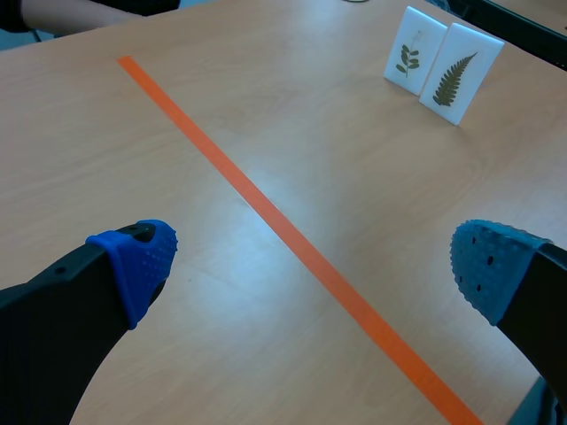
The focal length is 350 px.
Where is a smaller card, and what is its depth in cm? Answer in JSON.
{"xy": [420, 35], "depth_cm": 45.5}
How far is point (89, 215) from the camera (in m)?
0.331
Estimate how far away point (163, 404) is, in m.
0.246
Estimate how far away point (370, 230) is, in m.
0.349
